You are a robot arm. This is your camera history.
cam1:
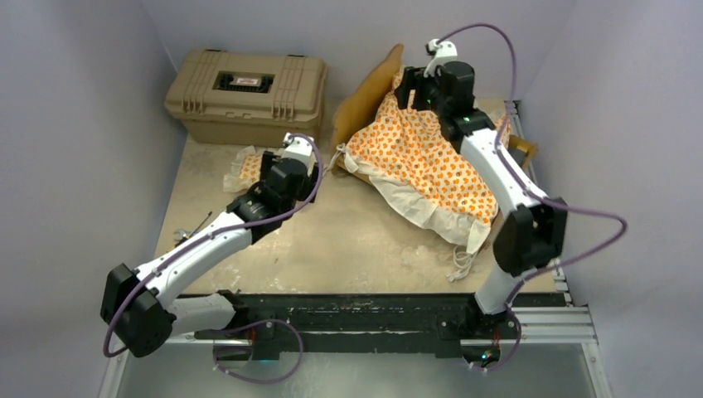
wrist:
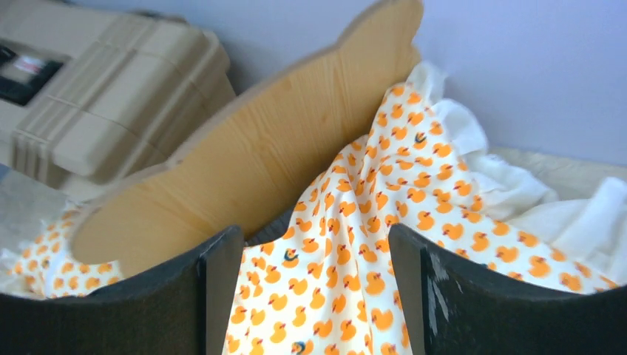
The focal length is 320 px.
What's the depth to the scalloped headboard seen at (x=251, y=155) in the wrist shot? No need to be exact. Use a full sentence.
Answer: The scalloped headboard seen at (x=251, y=155) in the wrist shot lies at roughly 28 centimeters from the camera.
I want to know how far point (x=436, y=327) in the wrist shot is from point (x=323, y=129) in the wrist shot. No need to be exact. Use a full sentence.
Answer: From point (x=436, y=327) in the wrist shot to point (x=323, y=129) in the wrist shot it is 25 centimeters.
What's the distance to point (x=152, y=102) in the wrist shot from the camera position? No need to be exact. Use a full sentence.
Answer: Point (x=152, y=102) in the wrist shot appears at a camera distance of 34 centimeters.
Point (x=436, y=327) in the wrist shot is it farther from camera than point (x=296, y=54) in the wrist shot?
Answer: Nope
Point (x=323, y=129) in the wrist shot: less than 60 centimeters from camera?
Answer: Yep
